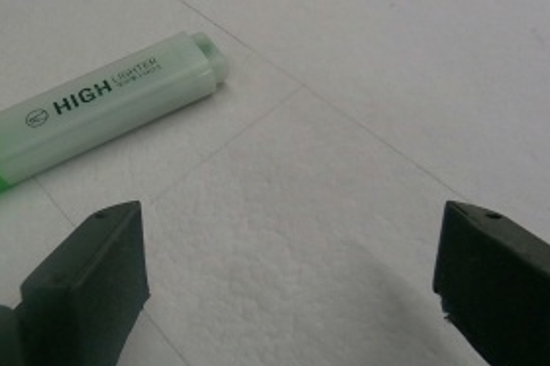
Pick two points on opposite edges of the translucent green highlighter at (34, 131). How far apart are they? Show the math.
True size ≈ 2.2 cm
Endpoints: (21, 103), (50, 166)
Size in pixels = sqrt((50 - 21)^2 + (166 - 103)^2) = 69 px
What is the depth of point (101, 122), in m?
0.14
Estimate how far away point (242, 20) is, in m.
0.18
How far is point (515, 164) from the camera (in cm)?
13.9
